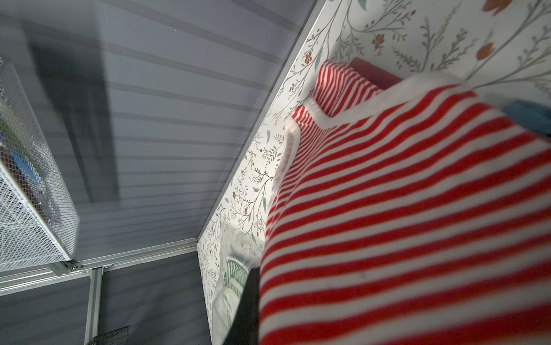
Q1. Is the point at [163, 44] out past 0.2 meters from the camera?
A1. Yes

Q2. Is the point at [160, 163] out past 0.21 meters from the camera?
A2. Yes

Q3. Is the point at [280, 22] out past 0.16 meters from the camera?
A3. Yes

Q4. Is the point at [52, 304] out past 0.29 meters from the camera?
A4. Yes

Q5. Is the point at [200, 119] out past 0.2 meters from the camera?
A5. Yes

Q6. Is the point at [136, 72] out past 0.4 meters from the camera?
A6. No

